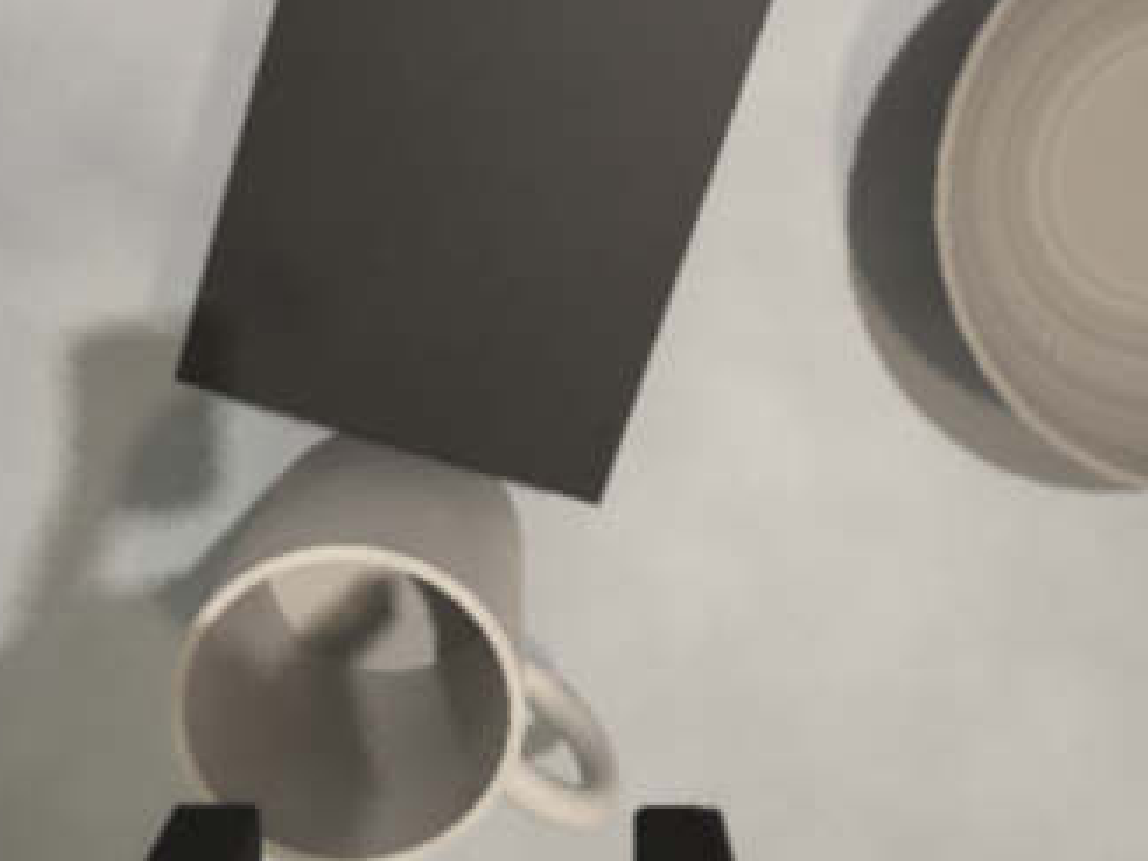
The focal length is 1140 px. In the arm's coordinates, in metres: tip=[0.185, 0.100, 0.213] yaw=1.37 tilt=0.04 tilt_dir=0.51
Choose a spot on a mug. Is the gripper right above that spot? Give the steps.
Mug: at (376, 666)
Spot straight below the gripper: (486, 421)
Error right in the image ≈ -0.034 m
Error up in the image ≈ -0.085 m
Image right, in the arm's axes = (cos(yaw), sin(yaw)) = (cos(1.37), sin(1.37)) = (0.199, 0.980)
Image up, in the arm's axes = (-sin(yaw), cos(yaw)) = (-0.980, 0.199)
Move = error right × image right + error up × image up = -0.034 × (0.199, 0.980) + (-0.085) × (-0.980, 0.199) = (0.077, -0.050) m
New position = tip + move = (0.185, 0.100) + (0.077, -0.050) = (0.262, 0.050) m
Distance to move = √(0.077² + (-0.050)²) = 0.092 m
Lined up (within 0.02 m)? 0.092 ≥ 0.02, so no
